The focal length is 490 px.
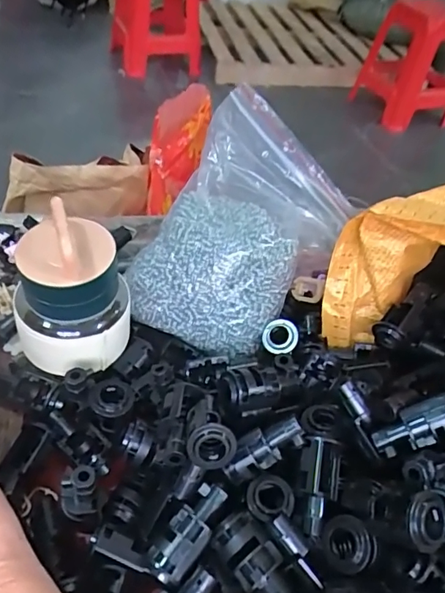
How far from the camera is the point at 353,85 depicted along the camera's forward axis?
231.6 centimetres

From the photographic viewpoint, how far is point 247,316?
362 mm

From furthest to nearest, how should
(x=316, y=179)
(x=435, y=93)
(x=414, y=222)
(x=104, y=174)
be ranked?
(x=435, y=93)
(x=104, y=174)
(x=316, y=179)
(x=414, y=222)

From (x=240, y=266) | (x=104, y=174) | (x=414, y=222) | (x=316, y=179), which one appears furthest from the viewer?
(x=104, y=174)

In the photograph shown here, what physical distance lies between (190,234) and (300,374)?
5.05 inches

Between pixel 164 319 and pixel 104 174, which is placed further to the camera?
pixel 104 174

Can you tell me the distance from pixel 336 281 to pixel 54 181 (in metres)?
0.396

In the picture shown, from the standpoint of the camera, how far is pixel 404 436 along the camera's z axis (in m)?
0.274

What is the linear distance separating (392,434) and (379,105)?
228.6cm

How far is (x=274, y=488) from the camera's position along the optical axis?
284 mm

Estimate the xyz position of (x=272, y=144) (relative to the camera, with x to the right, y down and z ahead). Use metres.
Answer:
(0.041, -0.123, 0.394)

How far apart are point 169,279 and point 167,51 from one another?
96.19 inches

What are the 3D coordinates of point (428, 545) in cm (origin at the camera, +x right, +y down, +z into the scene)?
(9.6, 11.6, 22.8)

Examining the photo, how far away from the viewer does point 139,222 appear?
0.458m

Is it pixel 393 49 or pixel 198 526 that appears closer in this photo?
pixel 198 526

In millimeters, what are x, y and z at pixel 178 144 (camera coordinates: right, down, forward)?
(-68, -236, 752)

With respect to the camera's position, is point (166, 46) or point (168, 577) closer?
point (168, 577)

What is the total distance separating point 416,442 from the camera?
272 millimetres

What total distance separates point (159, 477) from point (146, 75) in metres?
2.550

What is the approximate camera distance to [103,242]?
1.024ft

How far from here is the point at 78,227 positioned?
0.319 meters

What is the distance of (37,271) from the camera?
11.35 inches

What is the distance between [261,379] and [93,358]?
115 mm
